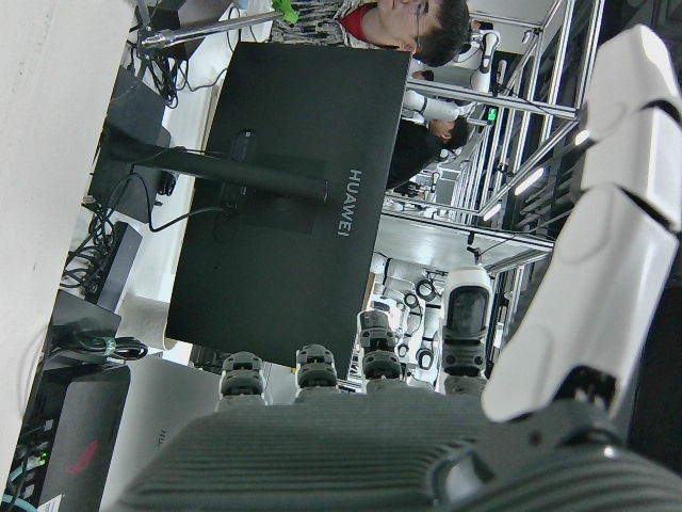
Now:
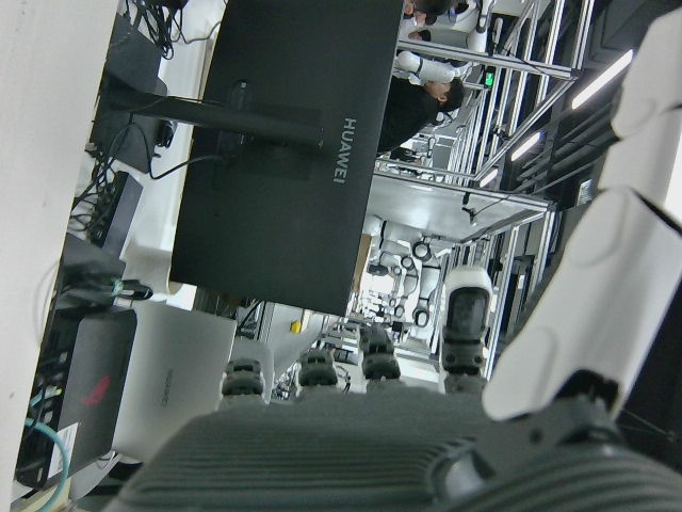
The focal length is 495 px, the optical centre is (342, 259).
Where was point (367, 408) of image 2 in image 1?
on the gripper
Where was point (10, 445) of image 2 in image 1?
out of view
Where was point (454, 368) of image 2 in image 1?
on the gripper
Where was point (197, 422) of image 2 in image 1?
on the gripper
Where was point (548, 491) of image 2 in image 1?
on the gripper
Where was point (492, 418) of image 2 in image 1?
on the gripper
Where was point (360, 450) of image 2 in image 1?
on the gripper
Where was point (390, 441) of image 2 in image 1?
on the gripper
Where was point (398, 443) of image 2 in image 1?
on the gripper
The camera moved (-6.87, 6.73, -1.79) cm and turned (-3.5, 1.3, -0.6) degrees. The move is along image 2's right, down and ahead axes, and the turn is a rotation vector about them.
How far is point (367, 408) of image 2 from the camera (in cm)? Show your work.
Same point in image 1: it moves with the camera, so can't triangulate
Depth by eye ~ 10.7 cm
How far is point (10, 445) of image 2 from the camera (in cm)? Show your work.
Same point in image 1: out of view, so can't triangulate
Depth by eye ~ 51.6 cm
